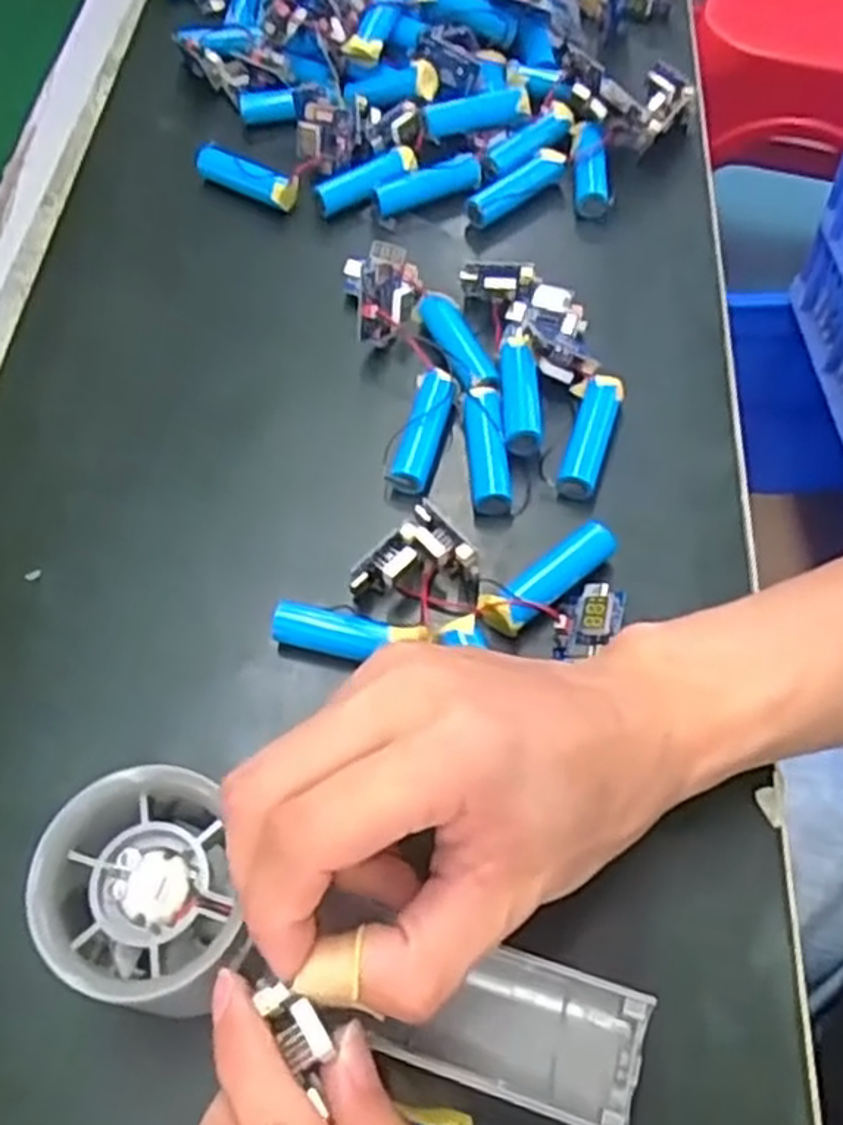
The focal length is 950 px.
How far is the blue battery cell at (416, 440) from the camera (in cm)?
36.7
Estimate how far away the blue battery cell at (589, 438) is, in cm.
35.9
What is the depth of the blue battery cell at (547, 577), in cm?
33.0
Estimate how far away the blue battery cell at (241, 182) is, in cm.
45.1
